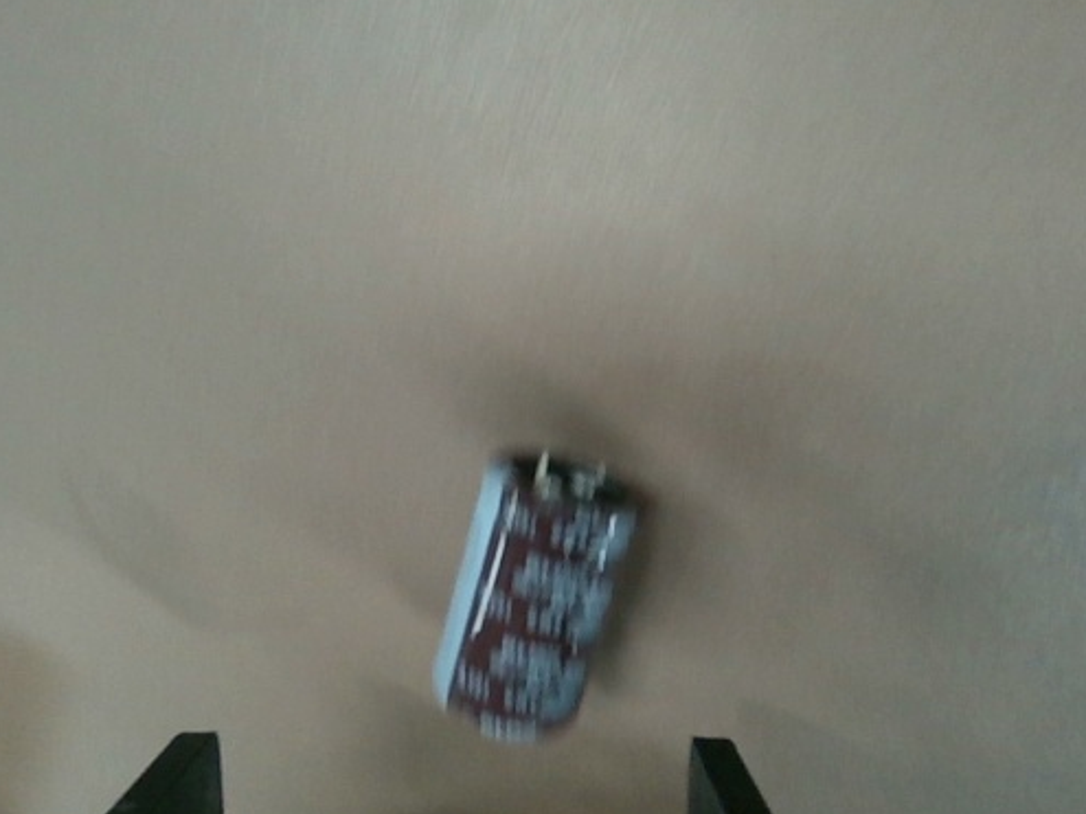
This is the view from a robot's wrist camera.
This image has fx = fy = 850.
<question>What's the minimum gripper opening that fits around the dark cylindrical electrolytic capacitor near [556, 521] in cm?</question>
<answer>3 cm.</answer>
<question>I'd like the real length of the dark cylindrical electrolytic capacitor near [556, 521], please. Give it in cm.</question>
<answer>5 cm.</answer>
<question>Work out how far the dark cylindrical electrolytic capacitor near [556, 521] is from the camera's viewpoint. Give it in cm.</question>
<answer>14 cm.</answer>
